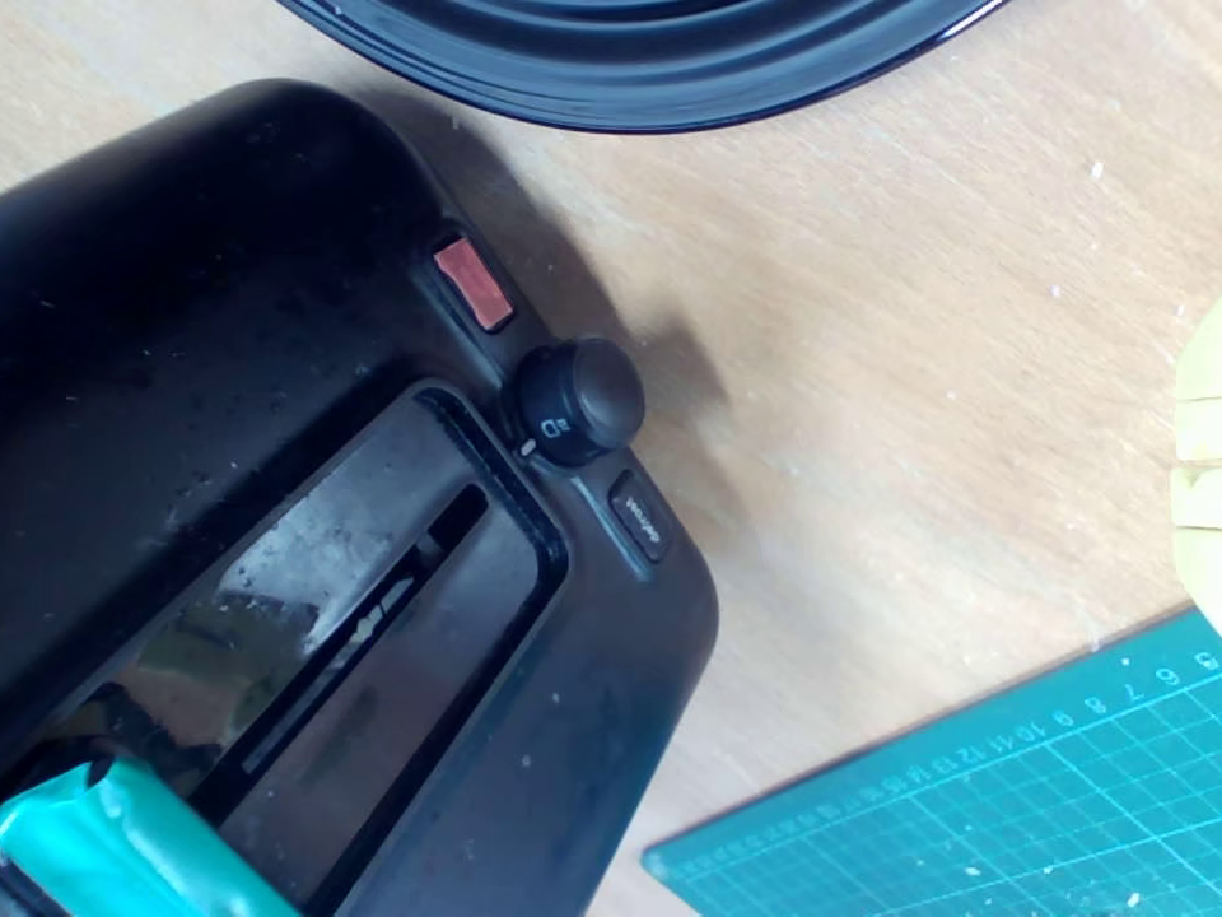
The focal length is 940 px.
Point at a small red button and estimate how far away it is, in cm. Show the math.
Position in the image: (458, 263)
Edges: (448, 245), (501, 322)
Apparent span = sqrt((501 - 448)^2 + (322 - 245)^2) = 93 px
True span ≈ 2.6 cm
Distance from the camera = focal length * true span / apparent span = 940 * 2.6 / 93 = 26.3 cm
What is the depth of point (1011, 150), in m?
0.247
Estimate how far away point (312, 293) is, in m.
0.240
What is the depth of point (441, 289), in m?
0.267
